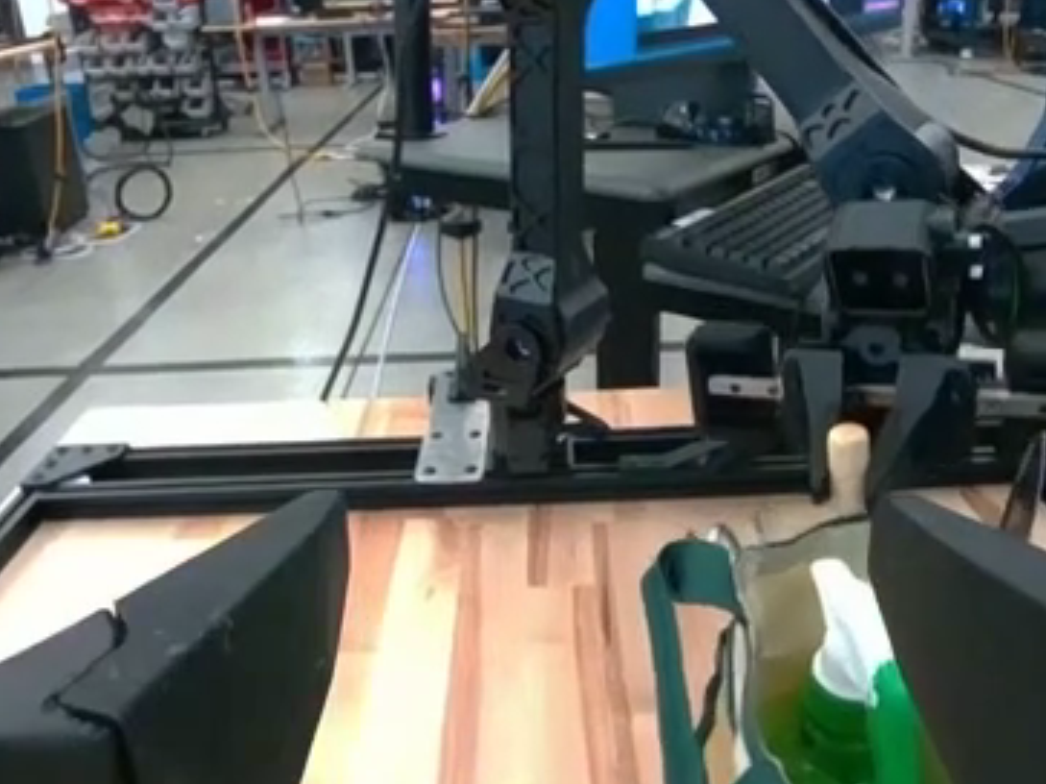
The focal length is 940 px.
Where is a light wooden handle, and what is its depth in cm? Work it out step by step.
Location: (845, 442)
Edges: (847, 425), (847, 514)
Size in pixels = 514 - 425 = 89 px
True size: about 3.9 cm
Distance from the camera = focal length * true size / size in pixels = 940 * 3.9 / 89 = 41.2 cm
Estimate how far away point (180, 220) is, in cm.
439.5
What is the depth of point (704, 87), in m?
1.098
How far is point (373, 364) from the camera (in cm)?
284.8
